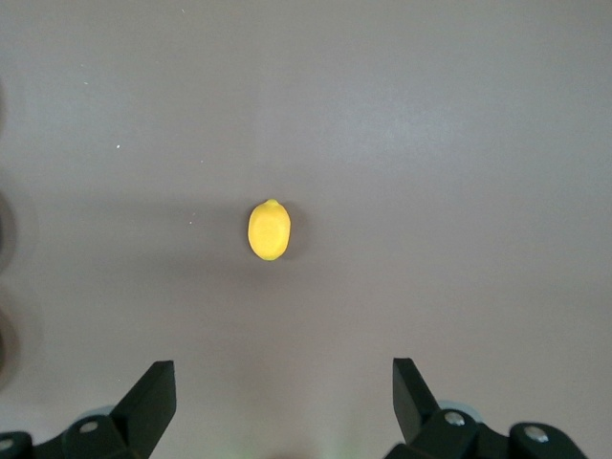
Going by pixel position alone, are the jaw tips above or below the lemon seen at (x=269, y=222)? below
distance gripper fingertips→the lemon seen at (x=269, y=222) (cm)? 37.7 centimetres
